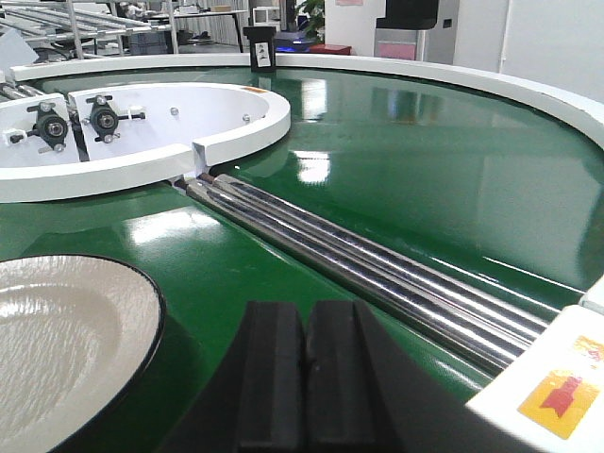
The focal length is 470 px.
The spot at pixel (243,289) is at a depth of 16 inches.
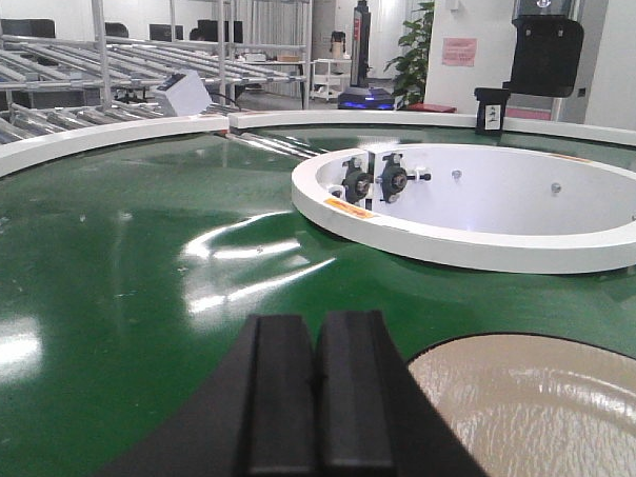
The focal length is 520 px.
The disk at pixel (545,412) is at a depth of 13 inches.
